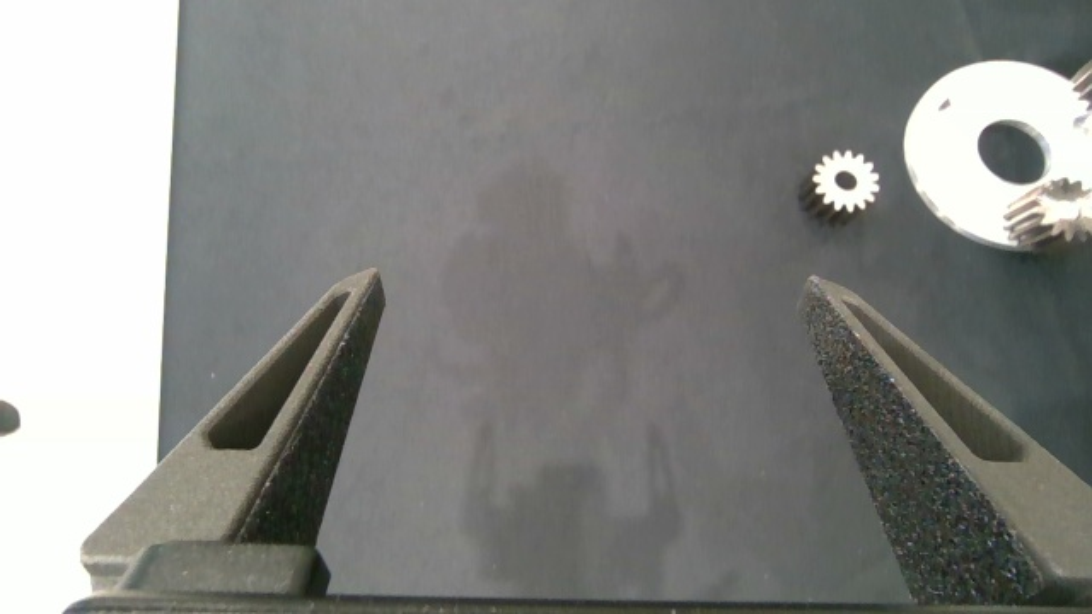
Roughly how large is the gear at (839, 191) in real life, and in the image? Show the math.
True span ≈ 4.6 cm
Edges: (825, 218), (860, 155)
Span in pixels = √((860 - 825)² + (218 - 155)²) = 72 px
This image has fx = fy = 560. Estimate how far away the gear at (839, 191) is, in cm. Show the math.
Depth = focal length · true span / span in pixels = 560 · 4.6 / 72 = 35.8 cm
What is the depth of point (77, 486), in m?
0.35
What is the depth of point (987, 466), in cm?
7.5
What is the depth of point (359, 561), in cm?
33.5
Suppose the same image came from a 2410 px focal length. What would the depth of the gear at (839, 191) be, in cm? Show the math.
Depth = focal length · true span / span in pixels = 2410 · 4.6 / 72 = 154.0 cm
